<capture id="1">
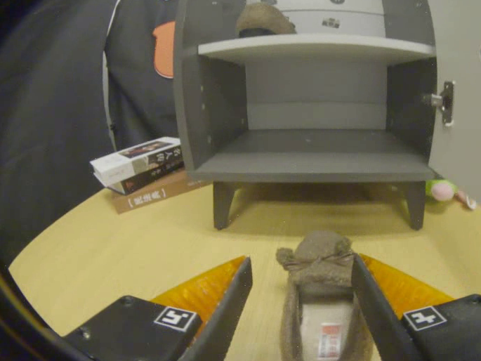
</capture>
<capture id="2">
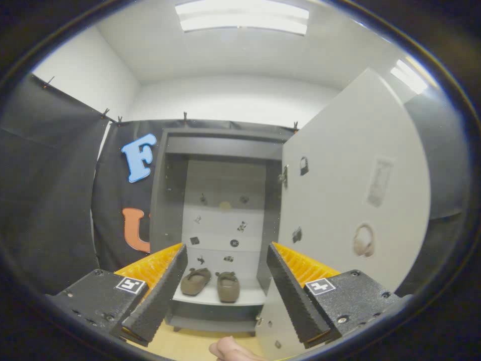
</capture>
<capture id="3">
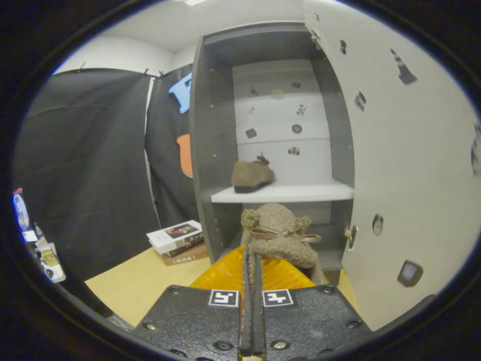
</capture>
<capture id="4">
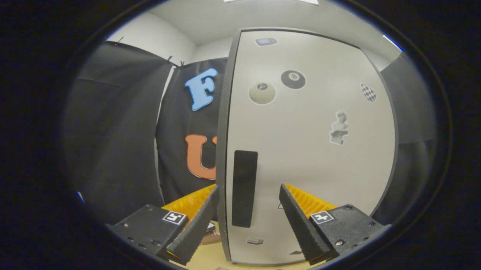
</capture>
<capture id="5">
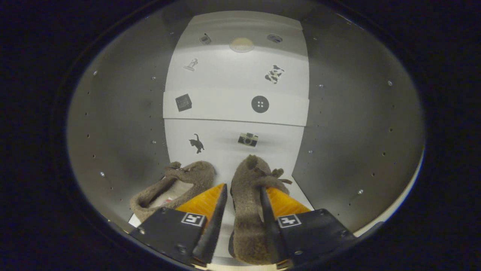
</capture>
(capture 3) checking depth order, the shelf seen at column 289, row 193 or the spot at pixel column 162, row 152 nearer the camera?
shelf seen at column 289, row 193
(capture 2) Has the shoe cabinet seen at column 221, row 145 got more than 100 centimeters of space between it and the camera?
no
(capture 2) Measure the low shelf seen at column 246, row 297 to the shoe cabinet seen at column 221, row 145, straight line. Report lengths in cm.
62.4
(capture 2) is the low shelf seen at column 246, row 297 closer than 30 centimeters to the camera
no
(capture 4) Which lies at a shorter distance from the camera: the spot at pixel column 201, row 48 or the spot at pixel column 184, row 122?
spot at pixel column 184, row 122
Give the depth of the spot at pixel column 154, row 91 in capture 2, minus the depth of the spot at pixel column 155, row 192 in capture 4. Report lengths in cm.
73.6
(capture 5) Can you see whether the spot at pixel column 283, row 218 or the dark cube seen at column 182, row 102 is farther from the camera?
dark cube seen at column 182, row 102
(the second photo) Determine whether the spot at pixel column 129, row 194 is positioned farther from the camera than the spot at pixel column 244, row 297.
yes
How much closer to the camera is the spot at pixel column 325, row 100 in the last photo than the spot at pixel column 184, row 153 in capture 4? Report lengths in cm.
72.2
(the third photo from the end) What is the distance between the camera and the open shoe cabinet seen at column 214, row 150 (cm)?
42.9
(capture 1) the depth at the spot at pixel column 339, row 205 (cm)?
40.3
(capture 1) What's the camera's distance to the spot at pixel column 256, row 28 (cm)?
25.8
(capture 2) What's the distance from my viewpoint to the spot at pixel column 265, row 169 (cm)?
73.8
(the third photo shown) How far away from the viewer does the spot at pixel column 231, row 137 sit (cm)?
54.0
